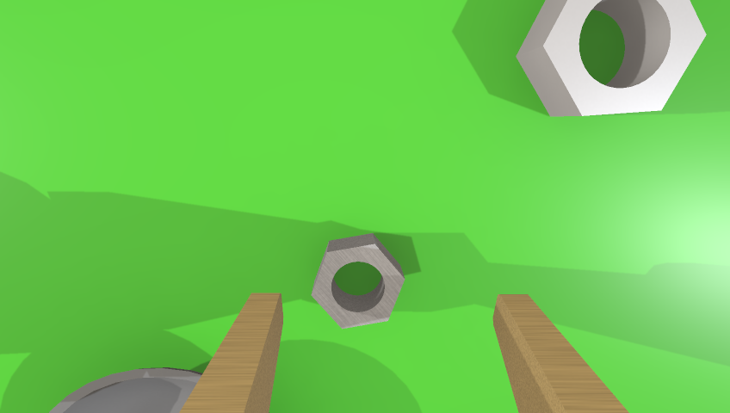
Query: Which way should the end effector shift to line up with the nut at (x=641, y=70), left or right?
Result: It's right for the nut at (x=641, y=70).
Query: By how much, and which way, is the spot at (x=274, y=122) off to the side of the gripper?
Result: 1.4 inches to the left, more or less.
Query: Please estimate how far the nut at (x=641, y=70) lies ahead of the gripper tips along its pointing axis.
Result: Roughly 1.3 inches ahead of the tips.
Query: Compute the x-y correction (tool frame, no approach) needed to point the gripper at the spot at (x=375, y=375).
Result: Just 0.1 inches to the left and 1.7 inches down.
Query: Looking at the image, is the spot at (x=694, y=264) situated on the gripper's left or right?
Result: Right.
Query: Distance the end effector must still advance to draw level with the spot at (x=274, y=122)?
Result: 1.6 inches or so.
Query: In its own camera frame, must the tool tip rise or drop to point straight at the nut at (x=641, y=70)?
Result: Needs to go up.
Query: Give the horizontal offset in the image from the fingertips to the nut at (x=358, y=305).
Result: 0.3 inches to the left, approximately.
